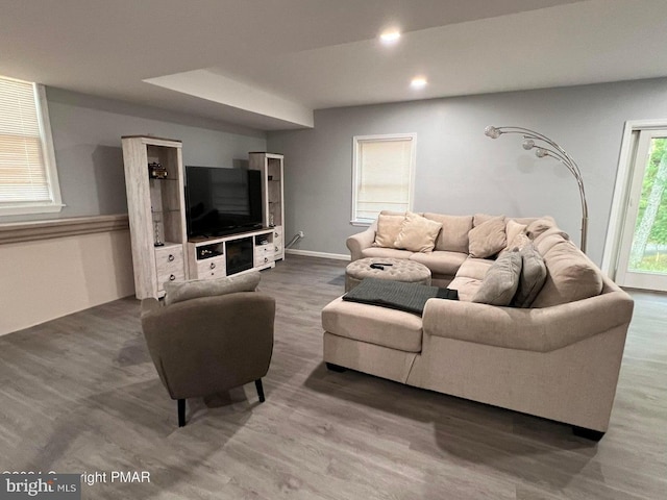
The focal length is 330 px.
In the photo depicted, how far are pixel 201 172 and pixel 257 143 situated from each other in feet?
6.39

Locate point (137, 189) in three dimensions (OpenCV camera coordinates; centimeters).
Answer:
(-204, -63, 345)

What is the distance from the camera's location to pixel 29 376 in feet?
7.49

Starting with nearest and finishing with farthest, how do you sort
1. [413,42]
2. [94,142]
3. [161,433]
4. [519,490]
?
[519,490]
[161,433]
[413,42]
[94,142]

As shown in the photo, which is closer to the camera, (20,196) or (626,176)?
(20,196)

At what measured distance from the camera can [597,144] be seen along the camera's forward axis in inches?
158

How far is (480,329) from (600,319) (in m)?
0.54

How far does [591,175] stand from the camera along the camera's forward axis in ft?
13.5

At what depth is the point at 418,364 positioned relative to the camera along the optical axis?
2021 millimetres

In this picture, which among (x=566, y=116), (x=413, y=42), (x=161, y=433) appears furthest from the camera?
(x=566, y=116)

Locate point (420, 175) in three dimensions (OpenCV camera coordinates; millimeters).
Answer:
(1304, -1117, 4977)

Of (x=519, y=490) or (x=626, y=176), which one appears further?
(x=626, y=176)

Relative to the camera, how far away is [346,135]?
5.37 m

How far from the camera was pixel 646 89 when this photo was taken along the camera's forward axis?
375 centimetres

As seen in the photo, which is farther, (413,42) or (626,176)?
(626,176)

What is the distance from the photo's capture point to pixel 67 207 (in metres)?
3.34

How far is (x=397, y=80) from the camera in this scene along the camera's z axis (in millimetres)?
3812

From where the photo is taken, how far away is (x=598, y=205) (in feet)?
13.5

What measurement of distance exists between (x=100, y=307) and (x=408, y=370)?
10.7 feet

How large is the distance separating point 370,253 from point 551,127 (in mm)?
2806

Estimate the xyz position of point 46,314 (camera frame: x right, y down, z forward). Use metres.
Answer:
(-2.74, 0.61, 3.17)

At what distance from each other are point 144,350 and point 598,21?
13.8 ft

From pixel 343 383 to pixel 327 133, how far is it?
14.2 feet
